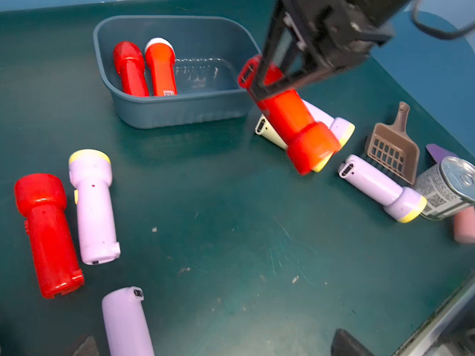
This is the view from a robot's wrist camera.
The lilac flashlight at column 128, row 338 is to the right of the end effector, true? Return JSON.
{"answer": false}
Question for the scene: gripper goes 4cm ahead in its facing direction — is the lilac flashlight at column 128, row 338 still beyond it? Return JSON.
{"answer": true}
